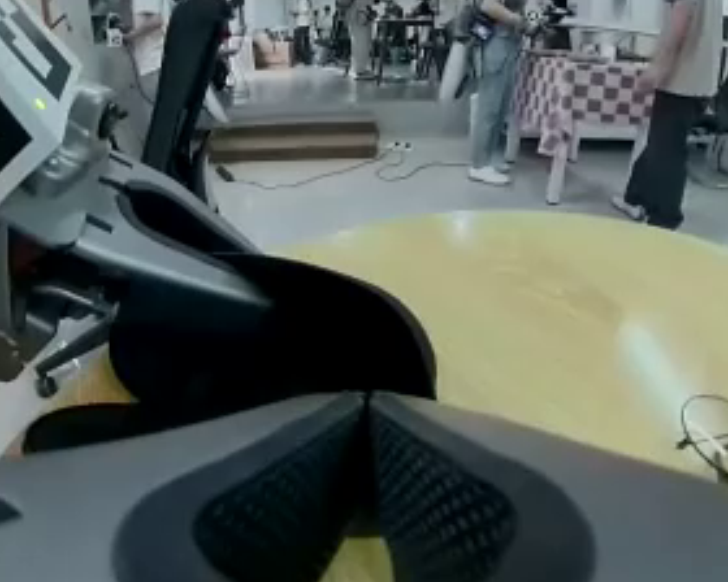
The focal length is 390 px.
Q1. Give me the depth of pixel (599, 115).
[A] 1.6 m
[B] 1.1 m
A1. [A]

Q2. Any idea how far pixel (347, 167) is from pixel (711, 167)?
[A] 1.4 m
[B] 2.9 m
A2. [B]

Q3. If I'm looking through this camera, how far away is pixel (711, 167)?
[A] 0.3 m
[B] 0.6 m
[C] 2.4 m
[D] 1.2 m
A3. [C]

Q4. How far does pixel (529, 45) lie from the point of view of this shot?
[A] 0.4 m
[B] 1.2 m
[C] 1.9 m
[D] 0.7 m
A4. [C]

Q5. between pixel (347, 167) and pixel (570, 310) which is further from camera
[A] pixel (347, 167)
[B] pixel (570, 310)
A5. [A]

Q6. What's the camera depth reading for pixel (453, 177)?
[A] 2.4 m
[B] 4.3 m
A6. [A]

